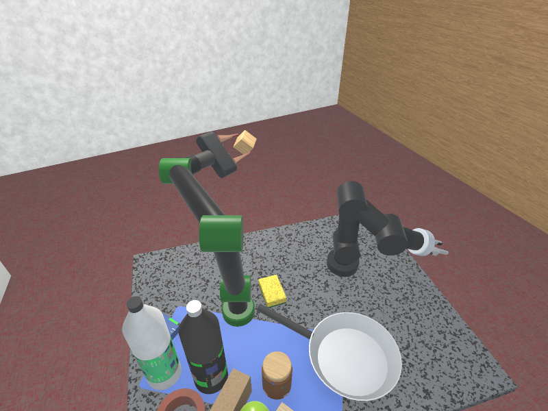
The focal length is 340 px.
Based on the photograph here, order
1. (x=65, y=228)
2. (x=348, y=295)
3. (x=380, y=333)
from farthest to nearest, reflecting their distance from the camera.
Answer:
1. (x=65, y=228)
2. (x=348, y=295)
3. (x=380, y=333)

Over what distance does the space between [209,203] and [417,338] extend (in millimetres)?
708

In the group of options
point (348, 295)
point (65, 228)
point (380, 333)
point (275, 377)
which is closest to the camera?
point (275, 377)

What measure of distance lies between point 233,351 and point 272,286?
228mm

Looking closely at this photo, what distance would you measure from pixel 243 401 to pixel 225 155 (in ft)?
2.319

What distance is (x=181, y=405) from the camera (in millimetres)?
835

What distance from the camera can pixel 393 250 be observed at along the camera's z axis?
0.962 m

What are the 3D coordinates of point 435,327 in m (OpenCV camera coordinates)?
(0.475, 0.358, 1.003)

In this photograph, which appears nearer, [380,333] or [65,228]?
[380,333]

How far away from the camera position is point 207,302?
1068 millimetres

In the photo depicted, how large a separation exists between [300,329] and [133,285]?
56.7 centimetres

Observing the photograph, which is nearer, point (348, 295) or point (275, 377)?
point (275, 377)

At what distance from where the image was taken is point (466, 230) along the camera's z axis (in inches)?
96.25

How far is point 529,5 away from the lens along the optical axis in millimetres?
2126

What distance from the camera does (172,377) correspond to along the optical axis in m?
0.858

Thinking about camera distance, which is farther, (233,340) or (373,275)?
(373,275)

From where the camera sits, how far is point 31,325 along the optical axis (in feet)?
6.076

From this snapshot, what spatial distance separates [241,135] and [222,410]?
2.747ft

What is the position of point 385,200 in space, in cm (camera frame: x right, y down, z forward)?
(88.7, -4.1, 271.4)

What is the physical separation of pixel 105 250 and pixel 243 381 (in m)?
1.828

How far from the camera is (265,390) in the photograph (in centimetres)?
83.8

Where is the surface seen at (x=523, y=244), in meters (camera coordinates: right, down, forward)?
(1.712, 0.270, 2.334)

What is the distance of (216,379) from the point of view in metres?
0.823
